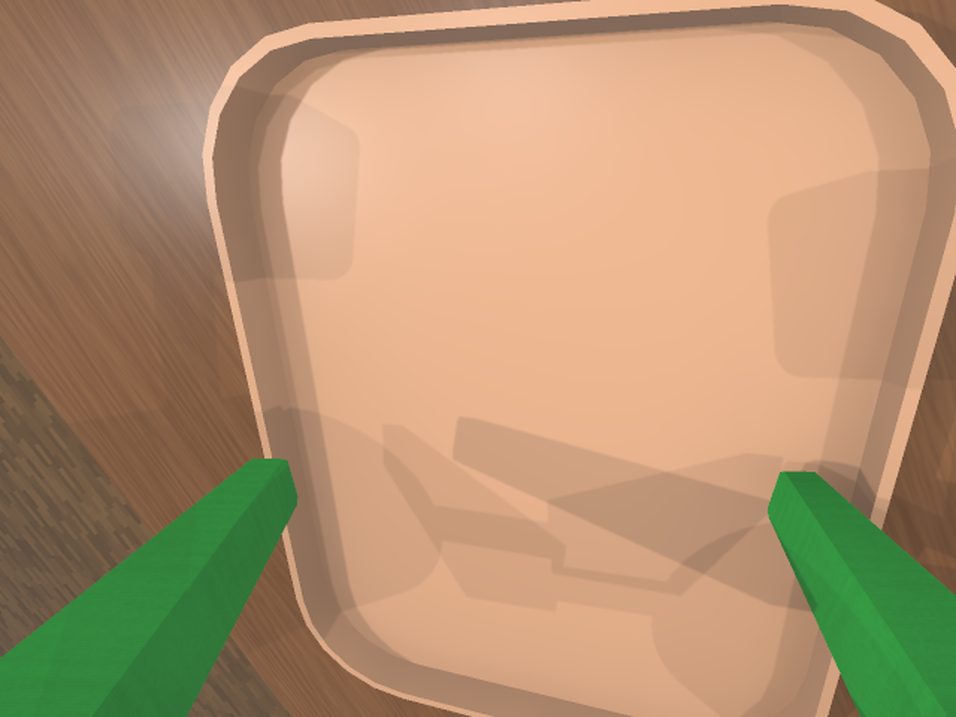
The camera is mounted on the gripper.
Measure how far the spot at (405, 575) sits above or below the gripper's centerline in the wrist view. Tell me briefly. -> 2.3 in down in the tool frame.
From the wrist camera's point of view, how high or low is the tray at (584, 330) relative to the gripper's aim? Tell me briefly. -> Looks like 1.1 in up.
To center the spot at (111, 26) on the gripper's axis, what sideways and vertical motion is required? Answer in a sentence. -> Shift it 4.1 in left and 3.6 in up.
